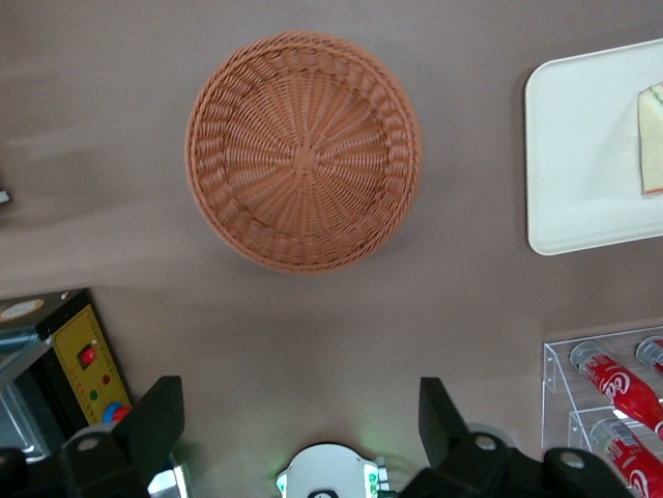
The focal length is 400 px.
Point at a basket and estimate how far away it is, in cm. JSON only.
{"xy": [305, 151], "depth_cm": 53.5}
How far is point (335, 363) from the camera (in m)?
0.665
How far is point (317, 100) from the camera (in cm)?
51.2
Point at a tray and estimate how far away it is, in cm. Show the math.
Pixel: (581, 145)
Opposite edges: (593, 53), (593, 247)
Size in pixels = 247 - 53 = 194 px
True size ≈ 26.5 cm
Depth = focal length · true size / size in pixels = 400 · 26.5 / 194 = 54.6 cm
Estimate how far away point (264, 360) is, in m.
0.662
